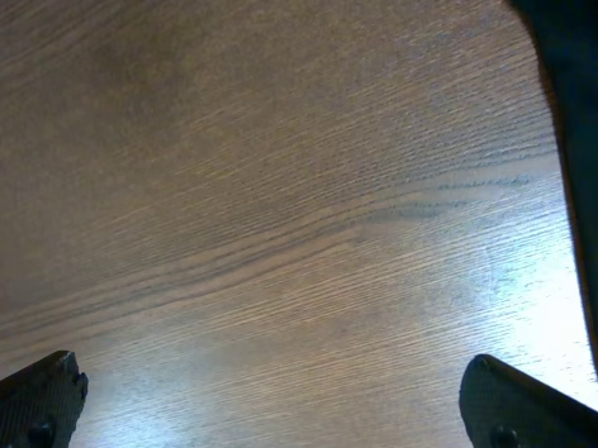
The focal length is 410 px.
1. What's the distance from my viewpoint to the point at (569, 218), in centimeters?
23.7cm
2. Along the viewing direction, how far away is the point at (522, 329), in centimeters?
25.6cm
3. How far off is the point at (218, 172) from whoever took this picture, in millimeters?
252mm
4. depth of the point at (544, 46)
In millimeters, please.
215mm
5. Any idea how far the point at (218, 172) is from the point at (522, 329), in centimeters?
20.8cm
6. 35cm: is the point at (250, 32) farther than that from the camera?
no
